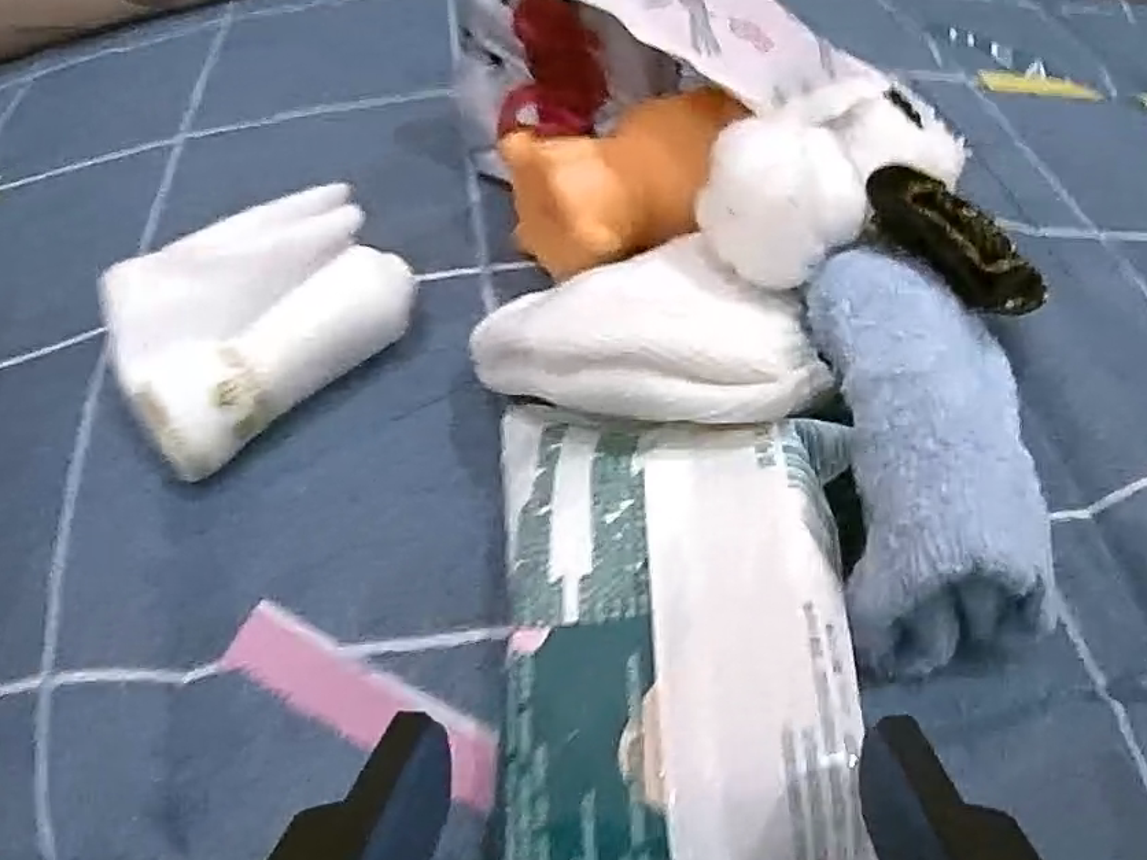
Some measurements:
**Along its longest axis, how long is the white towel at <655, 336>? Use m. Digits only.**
0.080

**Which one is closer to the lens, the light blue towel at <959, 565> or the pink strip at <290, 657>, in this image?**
light blue towel

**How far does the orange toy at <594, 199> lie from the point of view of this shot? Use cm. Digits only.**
22.3

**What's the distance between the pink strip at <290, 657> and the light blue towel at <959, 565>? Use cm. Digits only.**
14.3

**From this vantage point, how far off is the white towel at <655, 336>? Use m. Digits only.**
0.184

